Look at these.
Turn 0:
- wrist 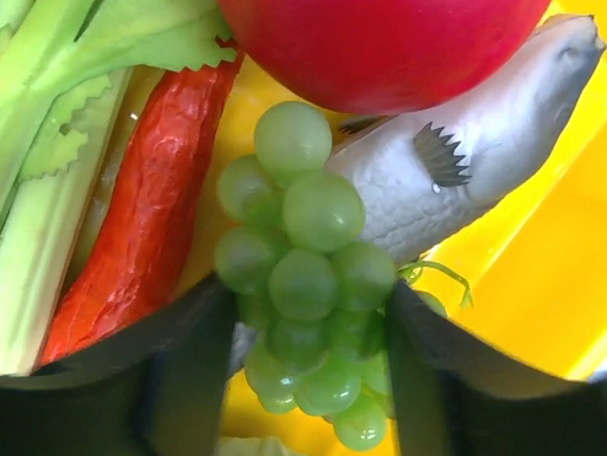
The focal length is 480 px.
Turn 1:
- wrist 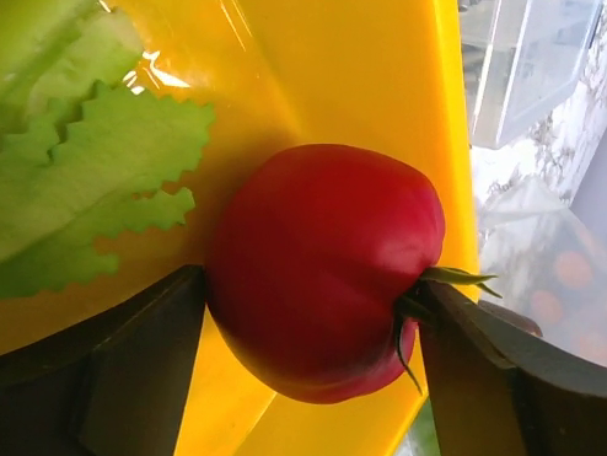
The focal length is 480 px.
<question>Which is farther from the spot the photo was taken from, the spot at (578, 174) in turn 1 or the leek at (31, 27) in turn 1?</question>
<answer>The spot at (578, 174) in turn 1</answer>
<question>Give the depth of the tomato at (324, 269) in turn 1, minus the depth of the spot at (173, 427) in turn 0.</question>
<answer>25 millimeters</answer>
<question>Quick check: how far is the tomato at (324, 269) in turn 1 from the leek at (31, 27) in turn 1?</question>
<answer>73 millimeters</answer>
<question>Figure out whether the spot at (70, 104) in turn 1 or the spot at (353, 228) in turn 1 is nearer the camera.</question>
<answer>The spot at (70, 104) in turn 1</answer>
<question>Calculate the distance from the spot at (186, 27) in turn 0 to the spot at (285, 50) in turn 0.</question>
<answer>31 millimeters</answer>
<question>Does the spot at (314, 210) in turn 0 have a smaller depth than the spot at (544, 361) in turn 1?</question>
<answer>No</answer>
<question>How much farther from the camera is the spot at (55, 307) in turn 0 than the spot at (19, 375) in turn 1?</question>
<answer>74 millimeters</answer>
